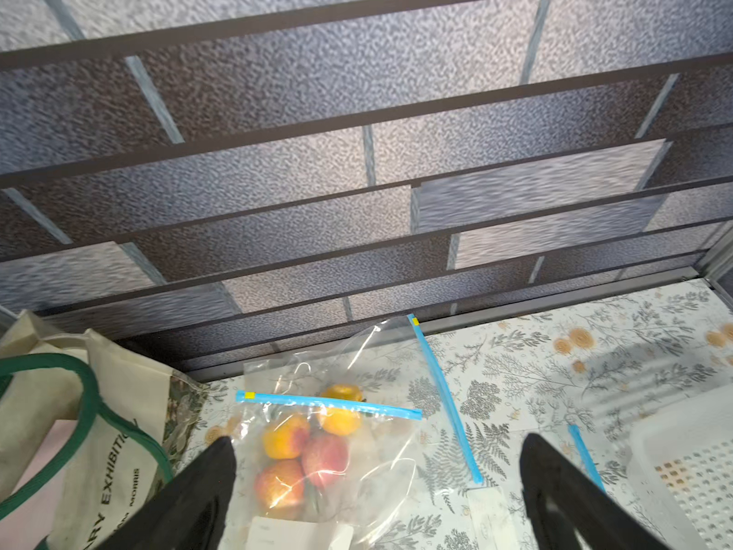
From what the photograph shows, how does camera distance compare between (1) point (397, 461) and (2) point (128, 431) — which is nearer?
(2) point (128, 431)

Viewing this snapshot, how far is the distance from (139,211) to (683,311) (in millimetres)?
877

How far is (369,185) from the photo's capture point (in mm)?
376

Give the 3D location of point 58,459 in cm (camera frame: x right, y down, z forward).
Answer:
(-27.4, 15.4, 28.2)

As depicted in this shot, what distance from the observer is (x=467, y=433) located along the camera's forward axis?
476 millimetres

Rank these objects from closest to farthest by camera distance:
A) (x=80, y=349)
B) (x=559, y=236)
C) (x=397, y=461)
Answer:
(x=80, y=349) → (x=397, y=461) → (x=559, y=236)

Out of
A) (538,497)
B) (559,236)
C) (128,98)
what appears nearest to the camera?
(538,497)

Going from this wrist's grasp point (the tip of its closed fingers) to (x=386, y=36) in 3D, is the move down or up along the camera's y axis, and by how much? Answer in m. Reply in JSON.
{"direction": "up", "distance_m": 0.246}

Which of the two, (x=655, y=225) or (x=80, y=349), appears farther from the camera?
(x=655, y=225)

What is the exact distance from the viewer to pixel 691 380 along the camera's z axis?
0.490 m

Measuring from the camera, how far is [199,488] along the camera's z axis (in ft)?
0.254

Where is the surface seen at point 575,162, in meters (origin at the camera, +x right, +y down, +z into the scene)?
(0.281, -0.141, 0.407)

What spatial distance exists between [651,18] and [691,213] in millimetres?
394

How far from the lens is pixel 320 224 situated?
0.405 meters

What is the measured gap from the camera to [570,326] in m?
0.564

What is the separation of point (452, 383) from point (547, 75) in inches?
16.68

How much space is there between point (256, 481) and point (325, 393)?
14.0 cm

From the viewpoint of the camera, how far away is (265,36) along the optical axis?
0.255 m

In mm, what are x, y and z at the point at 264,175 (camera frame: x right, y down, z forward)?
(-112, -103, 342)

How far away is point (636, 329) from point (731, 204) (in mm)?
260

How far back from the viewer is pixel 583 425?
468mm

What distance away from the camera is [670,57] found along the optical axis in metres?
0.326

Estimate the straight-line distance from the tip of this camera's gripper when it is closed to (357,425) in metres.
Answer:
0.393

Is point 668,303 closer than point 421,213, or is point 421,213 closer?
point 421,213

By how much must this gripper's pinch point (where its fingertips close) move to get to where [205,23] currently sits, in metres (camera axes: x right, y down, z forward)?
(-0.128, -0.233, 0.146)

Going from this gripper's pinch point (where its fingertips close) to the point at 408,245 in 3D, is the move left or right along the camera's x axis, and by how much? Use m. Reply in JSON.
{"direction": "right", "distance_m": 0.061}

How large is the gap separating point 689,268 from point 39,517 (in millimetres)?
1044
